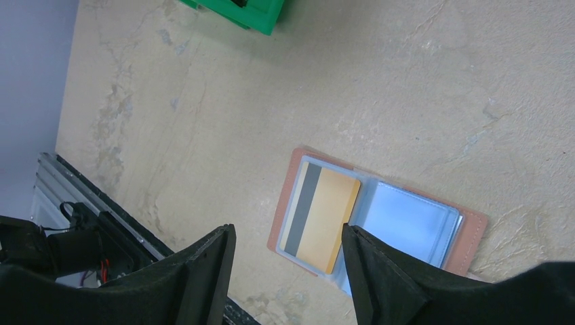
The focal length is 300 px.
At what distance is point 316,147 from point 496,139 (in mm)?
137

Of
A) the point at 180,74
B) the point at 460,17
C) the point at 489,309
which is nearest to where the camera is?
the point at 489,309

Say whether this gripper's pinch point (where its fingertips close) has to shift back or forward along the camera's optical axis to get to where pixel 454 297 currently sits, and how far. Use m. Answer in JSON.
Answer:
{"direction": "back", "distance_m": 0.102}

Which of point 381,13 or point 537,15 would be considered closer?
point 537,15

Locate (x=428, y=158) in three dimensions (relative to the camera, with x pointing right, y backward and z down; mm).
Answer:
(101, -219, -6)

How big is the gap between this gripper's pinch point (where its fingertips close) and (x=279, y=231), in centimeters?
14.6

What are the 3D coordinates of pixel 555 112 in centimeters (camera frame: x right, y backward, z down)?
(16.3, -18.0, -3.4)

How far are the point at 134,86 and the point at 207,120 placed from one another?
16.8cm

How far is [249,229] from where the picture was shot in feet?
1.021

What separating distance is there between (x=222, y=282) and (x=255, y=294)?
0.692ft

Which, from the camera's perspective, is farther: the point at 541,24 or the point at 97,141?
the point at 97,141

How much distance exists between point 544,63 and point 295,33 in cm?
19.5

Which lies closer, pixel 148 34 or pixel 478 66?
pixel 478 66

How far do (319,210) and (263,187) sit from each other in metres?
0.073

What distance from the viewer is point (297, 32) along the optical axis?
280mm

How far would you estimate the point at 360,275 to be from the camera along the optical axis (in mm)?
110

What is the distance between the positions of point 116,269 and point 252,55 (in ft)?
1.195

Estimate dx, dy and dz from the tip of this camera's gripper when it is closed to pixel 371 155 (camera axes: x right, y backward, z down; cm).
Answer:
(6.6, -9.4, -3.5)

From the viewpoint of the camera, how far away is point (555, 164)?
18.0 cm

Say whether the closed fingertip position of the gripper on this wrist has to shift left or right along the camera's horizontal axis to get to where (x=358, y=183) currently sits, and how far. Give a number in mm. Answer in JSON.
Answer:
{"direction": "right", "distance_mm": 55}

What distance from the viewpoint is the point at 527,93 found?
187mm

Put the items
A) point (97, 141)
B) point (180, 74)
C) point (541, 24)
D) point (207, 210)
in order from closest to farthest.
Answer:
point (541, 24) < point (207, 210) < point (180, 74) < point (97, 141)

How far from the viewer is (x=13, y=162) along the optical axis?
572 mm

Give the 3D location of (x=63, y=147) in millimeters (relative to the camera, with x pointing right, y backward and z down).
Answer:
(-441, -558, -37)

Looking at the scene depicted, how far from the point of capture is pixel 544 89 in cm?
18.3

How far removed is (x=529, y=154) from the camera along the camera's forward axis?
18.7 centimetres

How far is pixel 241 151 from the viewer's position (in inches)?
12.51
